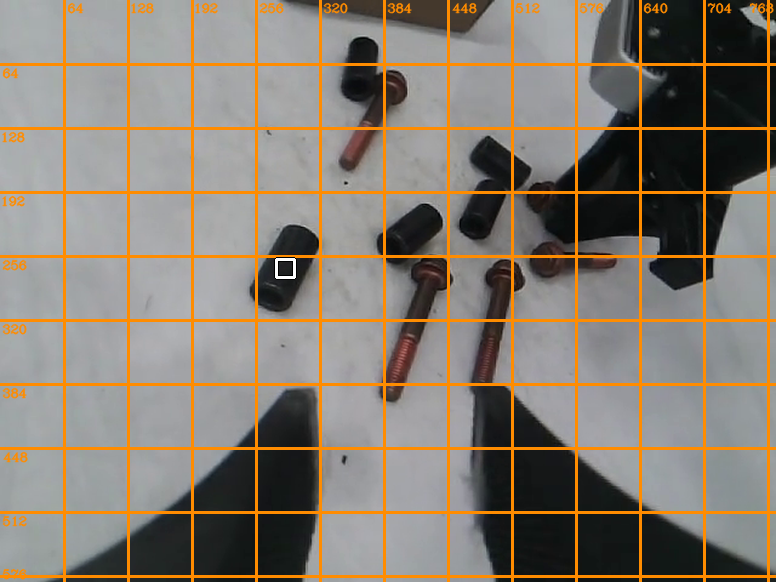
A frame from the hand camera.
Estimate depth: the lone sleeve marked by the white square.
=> The lone sleeve marked by the white square sits about 234 mm away.
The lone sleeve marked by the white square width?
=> roughly 16 mm
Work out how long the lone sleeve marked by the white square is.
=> Maybe 37 mm.
